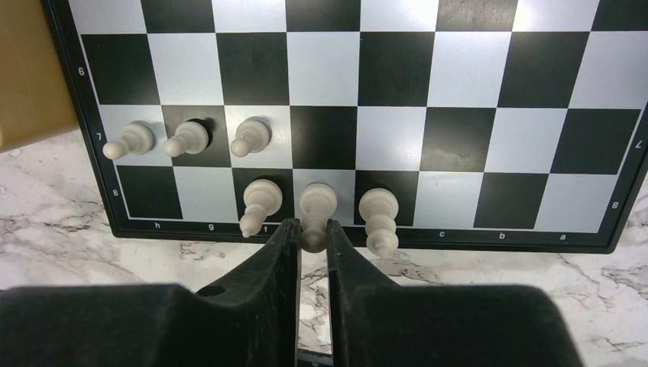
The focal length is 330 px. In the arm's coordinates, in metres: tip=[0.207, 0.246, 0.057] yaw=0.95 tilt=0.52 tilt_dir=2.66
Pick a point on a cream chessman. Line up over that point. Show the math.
Cream chessman: pixel (318, 200)
Where the gripper would land: (318, 210)
Offset right in the image ≈ 0.000 m
Offset up in the image ≈ 0.005 m
Image right, in the arm's axes = (cos(yaw), sin(yaw)) = (cos(0.95), sin(0.95)) = (0.582, 0.813)
Image up, in the arm's axes = (-sin(yaw), cos(yaw)) = (-0.813, 0.582)
Move = offset right * image right + offset up * image up = 0.000 * (0.582, 0.813) + 0.005 * (-0.813, 0.582) = (-0.004, 0.003) m
Target = tip + move = (0.207, 0.246) + (-0.004, 0.003) = (0.203, 0.249) m
Distance to move = sqrt((-0.004)^2 + 0.003^2) = 0.005 m
Already lined up (within 0.02 m)? 0.005 < 0.02, so yes
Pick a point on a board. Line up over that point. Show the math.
Board: pixel (458, 138)
Where the gripper would land: (318, 210)
Offset right in the image ≈ 0.066 m
Offset up in the image ≈ 0.035 m
Image right, in the arm's axes = (cos(yaw), sin(yaw)) = (cos(0.95), sin(0.95)) = (0.582, 0.813)
Image up, in the arm's axes = (-sin(yaw), cos(yaw)) = (-0.813, 0.582)
Move = offset right * image right + offset up * image up = 0.066 * (0.582, 0.813) + 0.035 * (-0.813, 0.582) = (0.010, 0.074) m
Target = tip + move = (0.207, 0.246) + (0.010, 0.074) = (0.217, 0.320) m
Distance to move = sqrt(0.010^2 + 0.074^2) = 0.075 m
Already lined up (within 0.02 m)? 0.075 >= 0.02, so no
